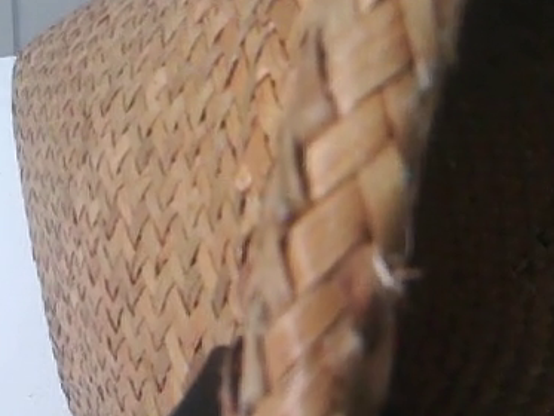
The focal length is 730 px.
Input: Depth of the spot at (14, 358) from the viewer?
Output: 17.2 inches, roughly.
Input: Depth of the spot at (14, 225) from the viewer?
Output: 20.5 inches, roughly.
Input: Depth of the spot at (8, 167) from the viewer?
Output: 22.3 inches, roughly.
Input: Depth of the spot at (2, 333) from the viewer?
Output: 17.7 inches, roughly.
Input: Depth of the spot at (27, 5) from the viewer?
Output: 24.7 inches, roughly.
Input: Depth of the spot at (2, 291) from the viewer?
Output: 18.6 inches, roughly.
